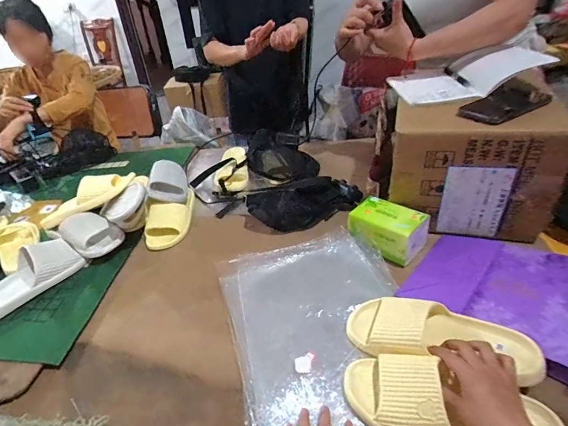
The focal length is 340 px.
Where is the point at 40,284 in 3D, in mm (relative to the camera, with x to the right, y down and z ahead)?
(-522, 154, 690)

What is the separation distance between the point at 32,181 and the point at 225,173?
2.280ft

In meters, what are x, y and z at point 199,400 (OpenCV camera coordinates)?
(-0.132, 0.292, 0.521)

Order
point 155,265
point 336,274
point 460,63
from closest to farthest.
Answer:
1. point 336,274
2. point 155,265
3. point 460,63

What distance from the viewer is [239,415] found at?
500 millimetres

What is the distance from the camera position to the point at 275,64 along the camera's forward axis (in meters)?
1.204

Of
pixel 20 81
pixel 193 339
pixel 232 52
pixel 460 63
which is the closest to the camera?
pixel 193 339

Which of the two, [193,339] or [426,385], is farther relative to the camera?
[193,339]

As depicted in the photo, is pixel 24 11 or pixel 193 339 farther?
pixel 24 11

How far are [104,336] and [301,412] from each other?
1.273 feet

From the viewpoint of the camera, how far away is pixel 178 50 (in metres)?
2.272

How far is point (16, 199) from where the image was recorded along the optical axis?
38.20 inches

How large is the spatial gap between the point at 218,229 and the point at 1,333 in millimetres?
480

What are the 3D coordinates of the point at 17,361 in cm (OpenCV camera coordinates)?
(-46.8, 26.1, 56.0)

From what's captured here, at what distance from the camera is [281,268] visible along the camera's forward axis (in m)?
0.700

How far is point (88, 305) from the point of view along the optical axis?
0.655 metres

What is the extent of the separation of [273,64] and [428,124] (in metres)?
0.681

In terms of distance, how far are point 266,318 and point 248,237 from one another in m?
0.243

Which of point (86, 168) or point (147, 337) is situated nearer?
point (147, 337)

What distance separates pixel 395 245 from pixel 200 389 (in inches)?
16.99

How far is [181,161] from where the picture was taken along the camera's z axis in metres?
1.166

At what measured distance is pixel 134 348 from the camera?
1.941 ft

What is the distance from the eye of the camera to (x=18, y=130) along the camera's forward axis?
1.086m
